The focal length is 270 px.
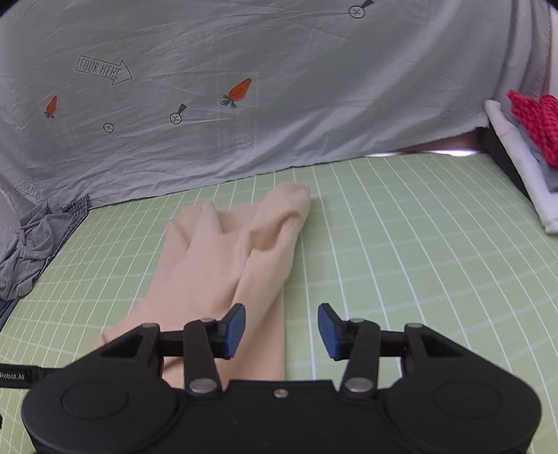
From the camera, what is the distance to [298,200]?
1.130 feet

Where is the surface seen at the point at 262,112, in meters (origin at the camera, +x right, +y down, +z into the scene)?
(-0.033, -0.225, 0.490)

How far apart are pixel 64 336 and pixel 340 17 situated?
67.9 centimetres

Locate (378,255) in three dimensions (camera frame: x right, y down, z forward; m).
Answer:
(0.121, 0.034, 0.306)

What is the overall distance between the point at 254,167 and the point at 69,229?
1.608 feet

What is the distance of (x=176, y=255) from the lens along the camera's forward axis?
35.4cm

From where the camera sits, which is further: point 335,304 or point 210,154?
point 210,154

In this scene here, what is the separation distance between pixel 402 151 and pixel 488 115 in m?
0.251

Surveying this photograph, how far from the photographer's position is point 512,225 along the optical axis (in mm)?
294

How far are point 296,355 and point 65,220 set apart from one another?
669 millimetres

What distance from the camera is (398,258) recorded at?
11.61 inches

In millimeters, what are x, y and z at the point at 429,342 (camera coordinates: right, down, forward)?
(51, 38, 73)

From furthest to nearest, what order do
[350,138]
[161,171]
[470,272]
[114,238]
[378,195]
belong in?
[161,171] → [350,138] → [114,238] → [378,195] → [470,272]

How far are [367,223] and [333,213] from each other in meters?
0.053

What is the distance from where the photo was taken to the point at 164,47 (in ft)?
1.280

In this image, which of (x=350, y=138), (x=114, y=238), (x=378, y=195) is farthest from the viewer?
(x=350, y=138)

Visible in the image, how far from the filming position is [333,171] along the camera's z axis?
1.618ft

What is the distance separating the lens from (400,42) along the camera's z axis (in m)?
0.374

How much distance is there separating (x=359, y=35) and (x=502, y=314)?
0.483m

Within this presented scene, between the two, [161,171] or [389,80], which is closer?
[389,80]

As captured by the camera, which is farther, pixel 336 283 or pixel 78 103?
pixel 78 103

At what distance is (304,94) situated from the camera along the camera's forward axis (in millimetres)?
465

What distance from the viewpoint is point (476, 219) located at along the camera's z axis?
322 millimetres
